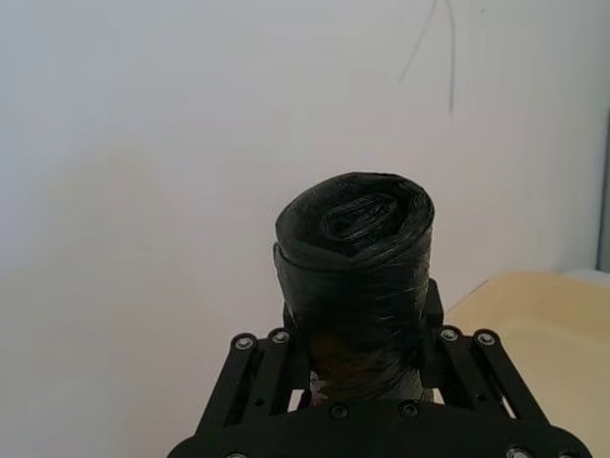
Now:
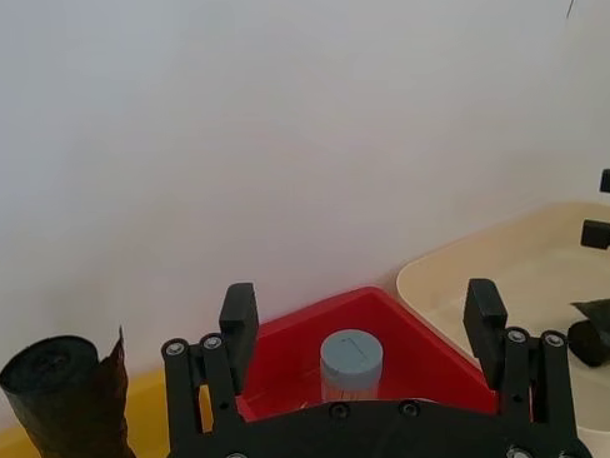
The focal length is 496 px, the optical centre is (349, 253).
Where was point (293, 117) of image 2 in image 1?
[184, 295]
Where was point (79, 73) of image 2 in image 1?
out of view
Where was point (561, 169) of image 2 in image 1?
[485, 246]
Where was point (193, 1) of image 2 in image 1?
[32, 218]
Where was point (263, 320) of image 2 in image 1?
out of view
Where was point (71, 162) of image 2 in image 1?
out of view
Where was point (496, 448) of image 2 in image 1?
on the gripper
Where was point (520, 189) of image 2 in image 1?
[450, 279]
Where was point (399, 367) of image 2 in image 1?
out of view
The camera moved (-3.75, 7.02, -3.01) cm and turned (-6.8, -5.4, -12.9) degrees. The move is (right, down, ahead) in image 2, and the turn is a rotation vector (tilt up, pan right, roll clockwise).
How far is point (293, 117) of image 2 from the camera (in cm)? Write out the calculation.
Same point in image 1: (184, 295)
Lens distortion: small
With the camera's turn undone = (184, 295) rotated by (6.8, 5.4, 12.9) degrees = (235, 204)
Disparity in y = 204 - 117 = 87 px
Pixels from centre = 204 - 253 = -49 px
Depth = (focal length * move down - pixels from centre * move ahead) / disparity = (496 * 7.02 - (-49) * (-3.01)) / 87 = (3481.92 - 147.49) / 87 = 3334.43 / 87 = 38.3 cm
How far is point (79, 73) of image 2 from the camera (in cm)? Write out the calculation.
Same point in image 1: out of view, so can't triangulate
Depth ≈ 28.8 cm
